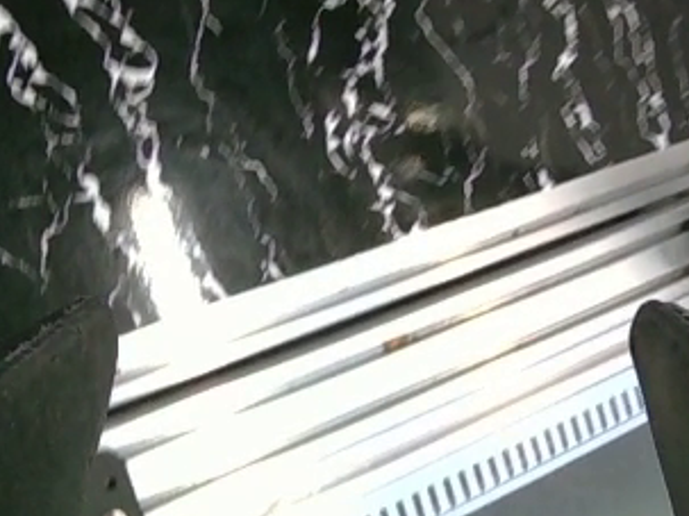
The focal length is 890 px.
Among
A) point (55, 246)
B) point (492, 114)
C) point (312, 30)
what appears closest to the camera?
point (55, 246)

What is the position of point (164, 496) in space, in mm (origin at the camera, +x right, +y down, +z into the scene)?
(-94, 125, 480)

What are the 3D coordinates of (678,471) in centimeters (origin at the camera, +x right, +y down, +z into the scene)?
(4.9, 3.1, 12.9)

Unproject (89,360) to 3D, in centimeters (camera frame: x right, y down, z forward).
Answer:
(-3.9, 1.5, 13.9)

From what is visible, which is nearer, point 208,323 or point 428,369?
point 208,323

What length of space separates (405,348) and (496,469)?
0.098 meters

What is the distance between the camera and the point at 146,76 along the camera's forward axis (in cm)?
47.9

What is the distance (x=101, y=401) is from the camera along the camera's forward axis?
5.62 inches

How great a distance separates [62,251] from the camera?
1.516 feet

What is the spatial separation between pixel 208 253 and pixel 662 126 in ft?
1.103

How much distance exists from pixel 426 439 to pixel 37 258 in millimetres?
244

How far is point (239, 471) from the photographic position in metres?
0.494

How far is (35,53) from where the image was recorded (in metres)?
0.458

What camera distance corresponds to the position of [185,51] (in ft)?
1.598

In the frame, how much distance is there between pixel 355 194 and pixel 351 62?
7.9 cm

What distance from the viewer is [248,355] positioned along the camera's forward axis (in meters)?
0.499

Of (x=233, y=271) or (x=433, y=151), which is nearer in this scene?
(x=233, y=271)

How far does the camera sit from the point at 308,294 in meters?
0.512

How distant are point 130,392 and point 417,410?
0.167 metres

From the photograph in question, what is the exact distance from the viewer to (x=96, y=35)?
470mm

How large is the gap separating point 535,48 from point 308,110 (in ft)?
0.549

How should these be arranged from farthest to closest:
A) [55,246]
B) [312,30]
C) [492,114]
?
[492,114]
[312,30]
[55,246]

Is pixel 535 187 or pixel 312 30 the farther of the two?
pixel 535 187
